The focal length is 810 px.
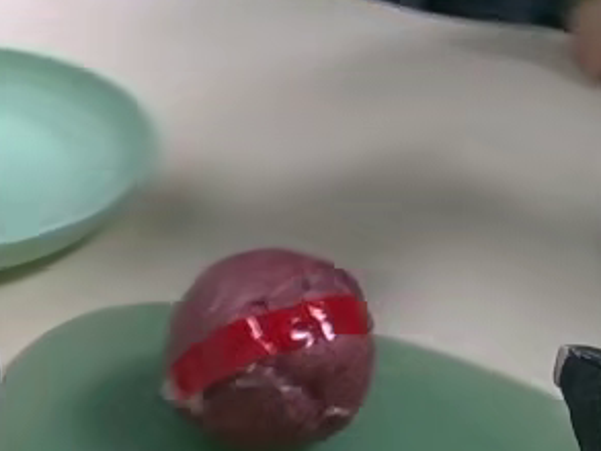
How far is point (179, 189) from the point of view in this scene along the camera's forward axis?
1.203 feet

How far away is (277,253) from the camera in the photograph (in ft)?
0.753

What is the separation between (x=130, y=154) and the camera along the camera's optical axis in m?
0.356

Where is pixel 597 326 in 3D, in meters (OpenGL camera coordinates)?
(0.111, -0.039, -0.318)

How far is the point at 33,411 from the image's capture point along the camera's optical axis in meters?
0.231

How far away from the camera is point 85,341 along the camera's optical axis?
0.262 m

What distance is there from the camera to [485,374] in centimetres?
27.9

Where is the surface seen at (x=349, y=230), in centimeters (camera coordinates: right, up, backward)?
(2.0, -0.3, -35.3)

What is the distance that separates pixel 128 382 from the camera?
0.247 meters

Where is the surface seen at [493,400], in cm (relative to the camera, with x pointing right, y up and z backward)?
(6.2, -5.7, -26.8)

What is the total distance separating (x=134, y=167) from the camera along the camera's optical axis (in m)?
0.344

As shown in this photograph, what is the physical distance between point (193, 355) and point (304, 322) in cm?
3.0

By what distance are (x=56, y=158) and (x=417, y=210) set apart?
166 mm

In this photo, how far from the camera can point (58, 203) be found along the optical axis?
0.331 m
